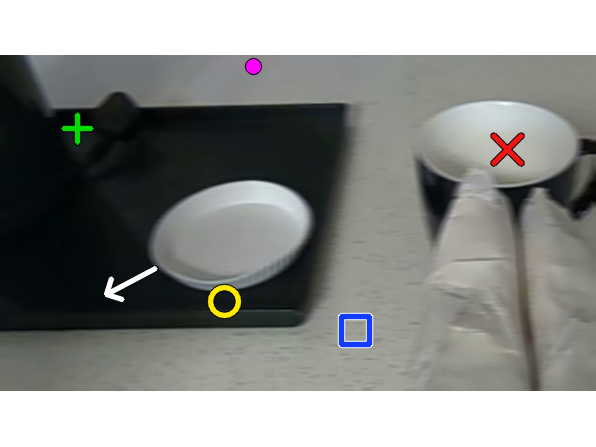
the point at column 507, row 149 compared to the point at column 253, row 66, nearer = point at column 507, row 149
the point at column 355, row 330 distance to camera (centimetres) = 41.6
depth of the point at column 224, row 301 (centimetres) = 44.6
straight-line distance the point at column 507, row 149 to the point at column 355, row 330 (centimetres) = 14.4
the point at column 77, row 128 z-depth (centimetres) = 63.0
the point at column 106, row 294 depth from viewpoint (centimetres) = 46.9
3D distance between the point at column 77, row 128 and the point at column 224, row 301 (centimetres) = 25.6
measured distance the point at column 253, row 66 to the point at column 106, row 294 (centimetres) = 29.7
